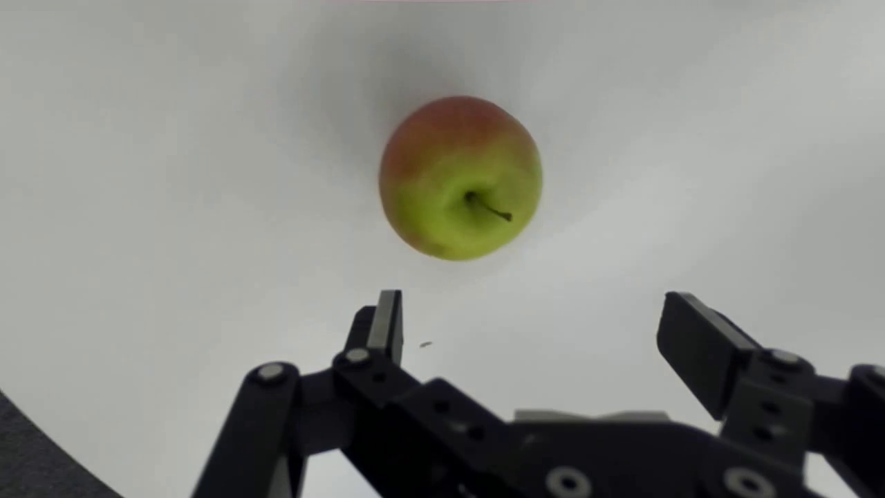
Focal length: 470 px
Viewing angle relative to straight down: 31°
